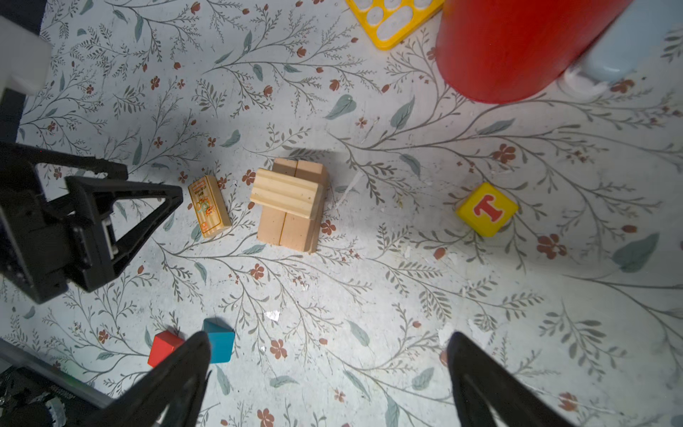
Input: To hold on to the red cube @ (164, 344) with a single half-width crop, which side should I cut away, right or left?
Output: right
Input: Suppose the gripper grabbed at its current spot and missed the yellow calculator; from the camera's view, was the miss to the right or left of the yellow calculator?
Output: left
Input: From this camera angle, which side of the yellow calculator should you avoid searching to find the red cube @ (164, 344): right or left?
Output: right
